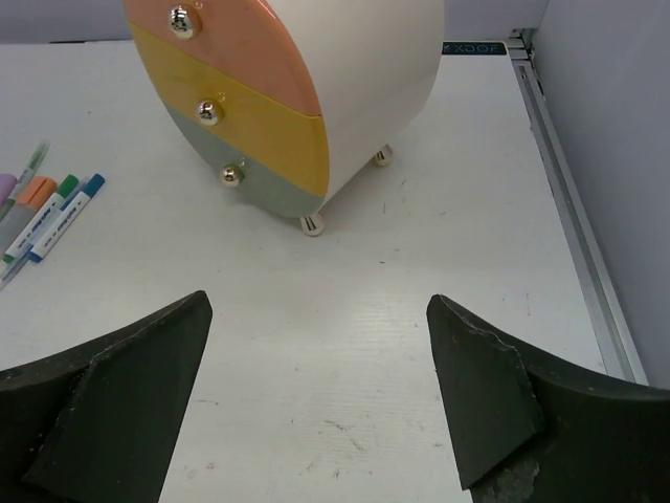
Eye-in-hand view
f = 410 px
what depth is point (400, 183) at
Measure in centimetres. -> 47.1 centimetres.
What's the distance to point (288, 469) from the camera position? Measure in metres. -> 0.319 metres.
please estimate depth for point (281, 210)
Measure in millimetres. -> 408 millimetres.
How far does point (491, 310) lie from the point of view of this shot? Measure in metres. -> 0.383 metres.
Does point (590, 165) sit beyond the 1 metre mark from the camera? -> Nope.
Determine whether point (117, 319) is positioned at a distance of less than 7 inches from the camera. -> Nope.
